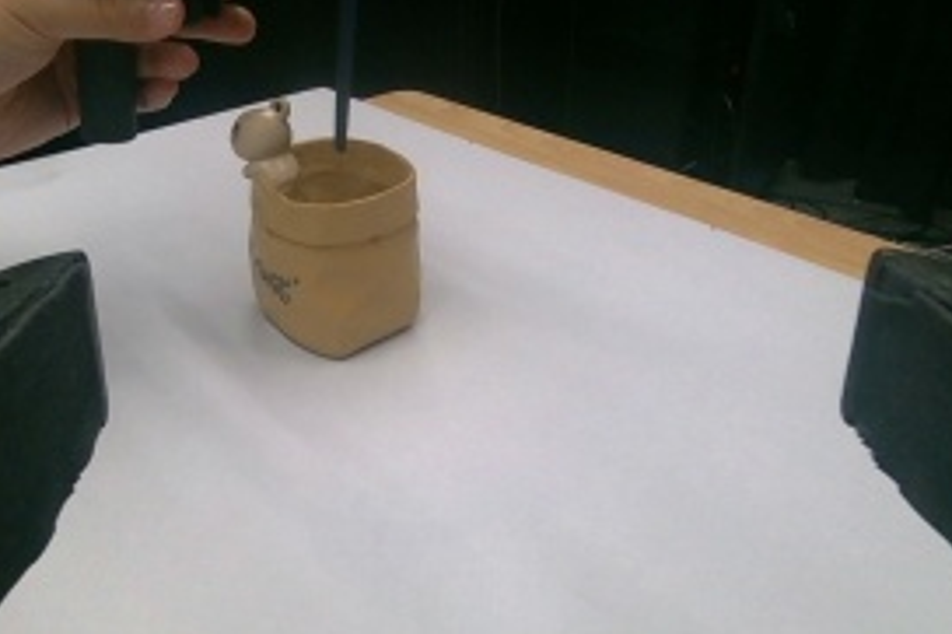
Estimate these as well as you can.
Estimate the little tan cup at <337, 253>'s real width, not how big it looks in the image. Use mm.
I'd put it at 77 mm.

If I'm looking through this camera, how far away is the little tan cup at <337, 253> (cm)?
Somewhere near 31.6 cm.

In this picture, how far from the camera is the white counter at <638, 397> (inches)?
It's roughly 12.3 in from the lens.

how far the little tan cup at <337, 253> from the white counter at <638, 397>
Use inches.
Best guess: 5.4 in.

